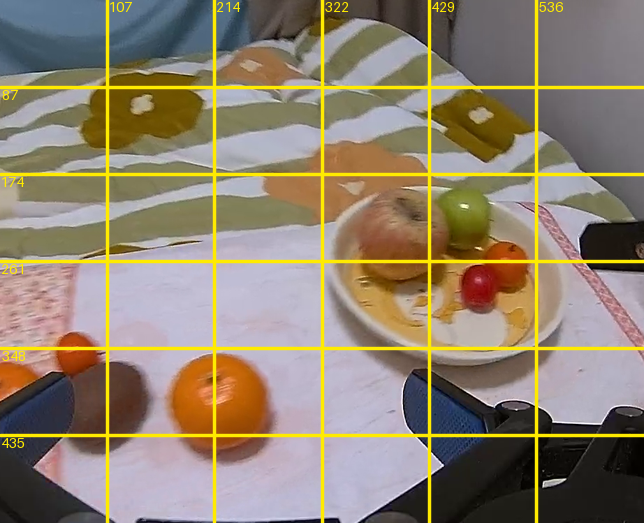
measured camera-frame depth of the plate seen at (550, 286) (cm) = 40.4
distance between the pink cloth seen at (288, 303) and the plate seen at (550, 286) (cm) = 21.8
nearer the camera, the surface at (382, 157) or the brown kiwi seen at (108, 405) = brown kiwi seen at (108, 405)
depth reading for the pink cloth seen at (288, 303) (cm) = 41.0
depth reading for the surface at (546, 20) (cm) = 111.2
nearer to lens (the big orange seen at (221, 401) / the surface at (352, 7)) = big orange seen at (221, 401)
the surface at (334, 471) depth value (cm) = 30.4
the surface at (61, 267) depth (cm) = 43.0
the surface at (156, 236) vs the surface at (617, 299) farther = surface at (156, 236)
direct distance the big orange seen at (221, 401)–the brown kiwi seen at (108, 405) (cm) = 7.4
